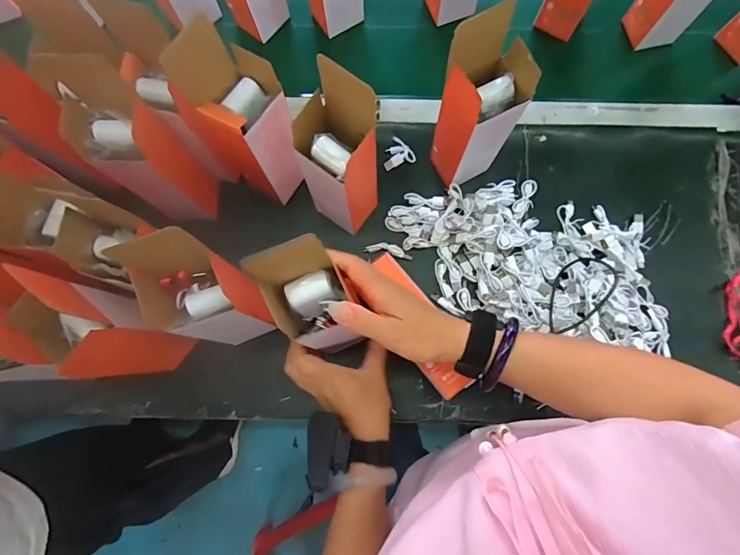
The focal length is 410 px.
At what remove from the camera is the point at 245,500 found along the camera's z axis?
1222 millimetres

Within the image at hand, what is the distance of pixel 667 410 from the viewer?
30.0 centimetres

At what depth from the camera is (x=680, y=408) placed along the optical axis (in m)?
0.30

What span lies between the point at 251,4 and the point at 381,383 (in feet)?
1.72

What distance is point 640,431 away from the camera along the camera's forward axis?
256 millimetres

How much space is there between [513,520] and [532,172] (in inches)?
17.98

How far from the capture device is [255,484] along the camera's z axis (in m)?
1.22

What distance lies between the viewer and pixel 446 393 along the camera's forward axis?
445 mm

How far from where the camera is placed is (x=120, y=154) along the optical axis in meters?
0.41

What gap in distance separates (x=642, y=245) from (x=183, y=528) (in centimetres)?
136.3

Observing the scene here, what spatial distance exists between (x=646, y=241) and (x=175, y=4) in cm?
71.7

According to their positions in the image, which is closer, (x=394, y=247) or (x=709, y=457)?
(x=709, y=457)

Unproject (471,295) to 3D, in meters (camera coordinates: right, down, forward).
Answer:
(0.132, 0.023, 0.528)

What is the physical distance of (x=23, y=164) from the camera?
1.308 ft

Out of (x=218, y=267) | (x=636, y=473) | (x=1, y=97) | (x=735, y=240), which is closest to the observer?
(x=636, y=473)

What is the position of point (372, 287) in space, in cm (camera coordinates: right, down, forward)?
(0.2, 0.8, 35.7)

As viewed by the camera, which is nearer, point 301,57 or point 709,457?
point 709,457

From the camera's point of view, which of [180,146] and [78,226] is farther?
[180,146]

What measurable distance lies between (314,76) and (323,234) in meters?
0.28

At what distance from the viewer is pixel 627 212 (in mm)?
543

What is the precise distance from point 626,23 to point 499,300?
0.47m

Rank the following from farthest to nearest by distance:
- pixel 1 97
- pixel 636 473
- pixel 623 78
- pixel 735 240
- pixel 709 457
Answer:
1. pixel 623 78
2. pixel 735 240
3. pixel 1 97
4. pixel 636 473
5. pixel 709 457

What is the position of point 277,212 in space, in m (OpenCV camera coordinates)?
(-0.127, -0.090, 0.569)
